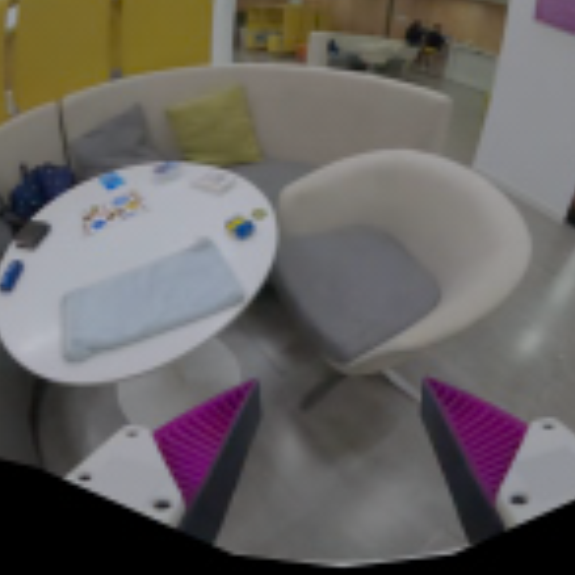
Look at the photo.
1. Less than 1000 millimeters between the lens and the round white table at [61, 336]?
yes
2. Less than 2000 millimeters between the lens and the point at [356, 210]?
yes
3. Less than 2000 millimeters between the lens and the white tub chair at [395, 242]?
yes
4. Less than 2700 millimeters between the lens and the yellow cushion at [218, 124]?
yes
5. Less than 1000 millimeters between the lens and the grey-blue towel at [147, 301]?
yes
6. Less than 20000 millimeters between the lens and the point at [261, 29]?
yes
